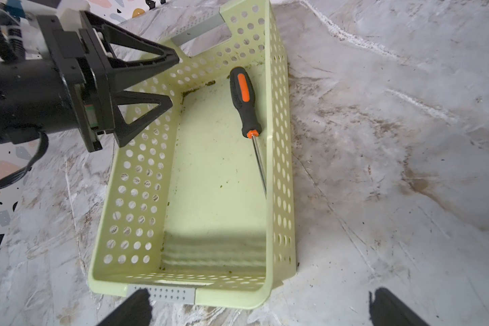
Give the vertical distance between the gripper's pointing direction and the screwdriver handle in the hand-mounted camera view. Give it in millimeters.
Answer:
37 mm up.
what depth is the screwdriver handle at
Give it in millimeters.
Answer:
294 mm.
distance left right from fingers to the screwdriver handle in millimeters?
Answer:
21 mm to the left.
